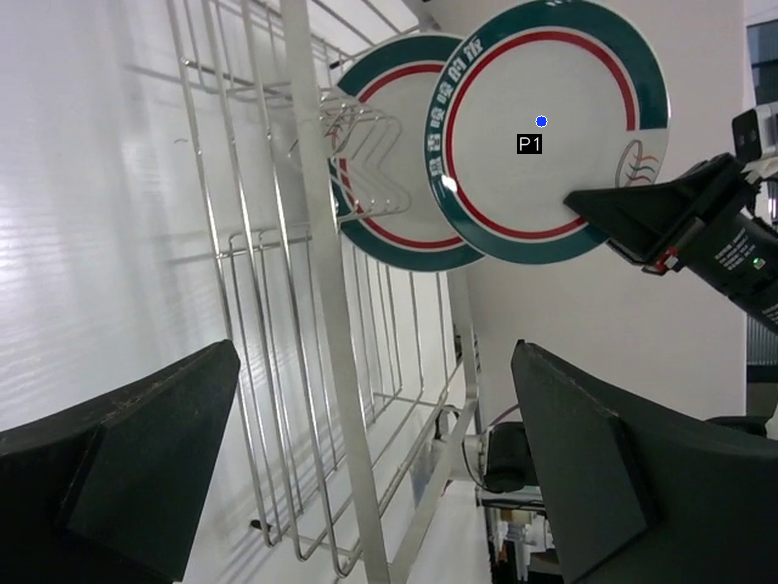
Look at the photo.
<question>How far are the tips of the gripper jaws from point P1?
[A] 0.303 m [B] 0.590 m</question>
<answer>[A]</answer>
